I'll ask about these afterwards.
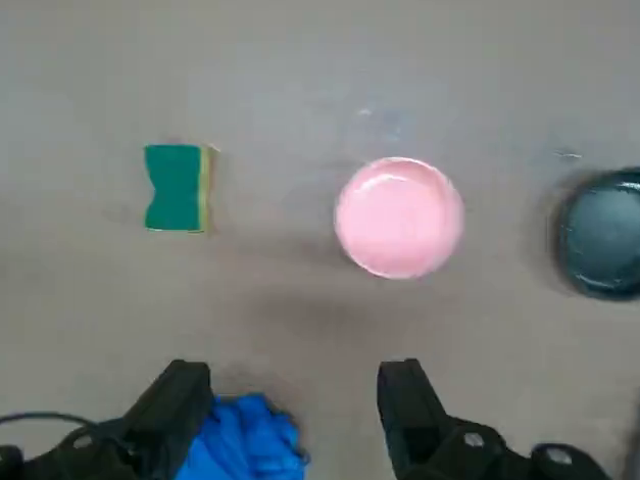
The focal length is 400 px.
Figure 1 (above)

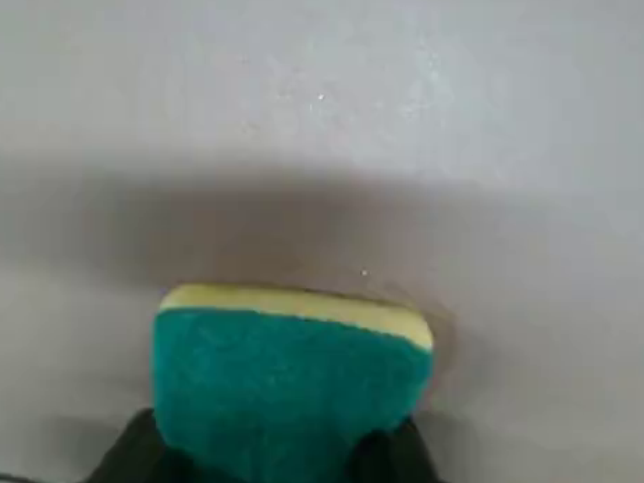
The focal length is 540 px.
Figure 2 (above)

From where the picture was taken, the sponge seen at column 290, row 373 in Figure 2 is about 125 mm away.
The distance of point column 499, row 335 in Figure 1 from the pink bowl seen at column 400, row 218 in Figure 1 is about 213 mm.
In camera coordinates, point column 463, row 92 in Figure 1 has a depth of 474 mm.
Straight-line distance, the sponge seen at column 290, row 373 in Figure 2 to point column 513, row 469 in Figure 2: 87 mm.
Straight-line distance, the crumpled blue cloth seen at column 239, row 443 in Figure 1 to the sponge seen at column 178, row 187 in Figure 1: 324 mm.
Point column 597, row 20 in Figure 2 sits 147 mm from the camera.
